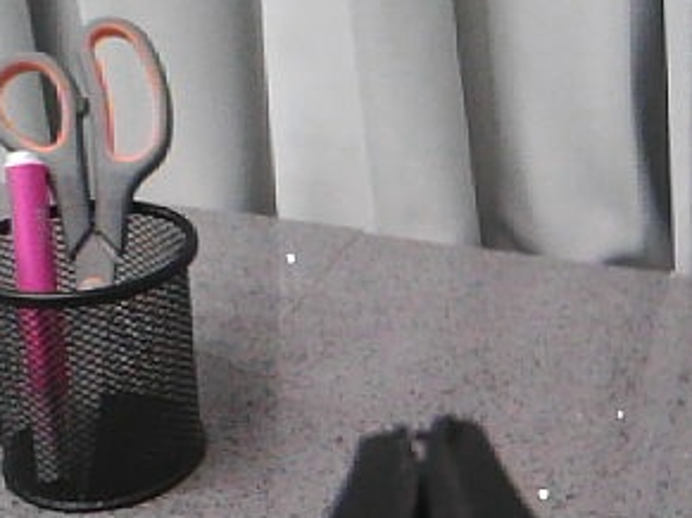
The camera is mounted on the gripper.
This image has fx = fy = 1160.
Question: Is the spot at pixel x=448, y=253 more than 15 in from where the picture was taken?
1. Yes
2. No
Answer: 1.

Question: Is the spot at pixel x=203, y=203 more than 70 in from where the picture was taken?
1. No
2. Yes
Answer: 1.

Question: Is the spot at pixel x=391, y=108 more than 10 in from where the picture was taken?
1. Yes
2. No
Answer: 1.

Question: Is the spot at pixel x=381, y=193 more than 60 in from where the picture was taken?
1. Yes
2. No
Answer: 2.

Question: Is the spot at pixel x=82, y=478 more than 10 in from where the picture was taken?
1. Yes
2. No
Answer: 1.

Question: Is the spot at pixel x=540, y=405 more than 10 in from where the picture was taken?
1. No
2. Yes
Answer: 2.

